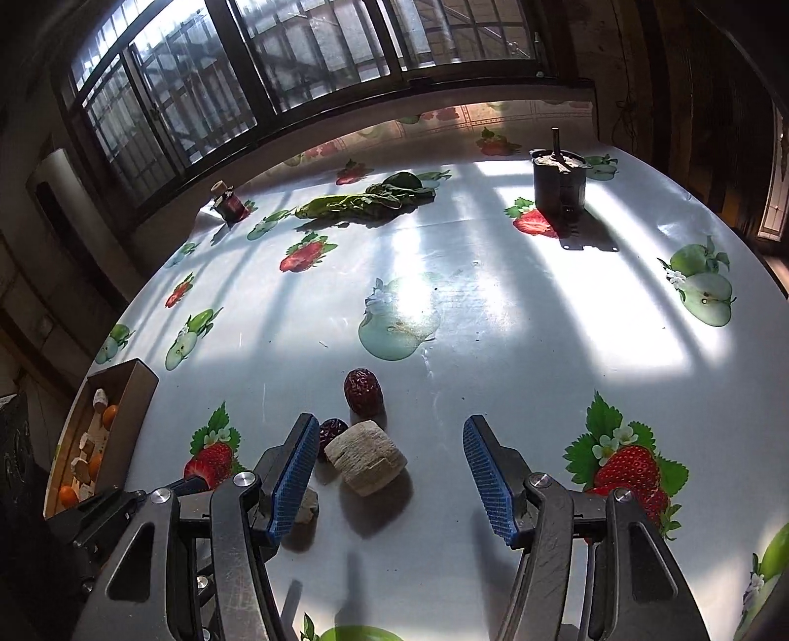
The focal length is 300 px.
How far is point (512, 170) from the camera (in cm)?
35.5
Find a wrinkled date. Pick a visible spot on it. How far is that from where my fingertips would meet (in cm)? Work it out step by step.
Where the fingertips would meet: pixel (392, 424), depth: about 12.9 cm
Wrinkled date: pixel (363, 390), depth: about 17.2 cm
Ahead = object depth - fingertip depth = 17.2 - 12.9 = 4.3 cm
Right of the fingertips: about -1.6 cm
Down from the fingertips: about -0.8 cm
Distance = sqrt(ahead^2 + right^2 + down^2) = sqrt(4.3^2 + (-1.6)^2 + (-0.8)^2) = 4.7 cm
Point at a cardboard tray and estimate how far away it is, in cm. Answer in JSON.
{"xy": [132, 386], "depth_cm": 23.5}
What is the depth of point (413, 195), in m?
0.340
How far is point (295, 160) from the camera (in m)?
0.546
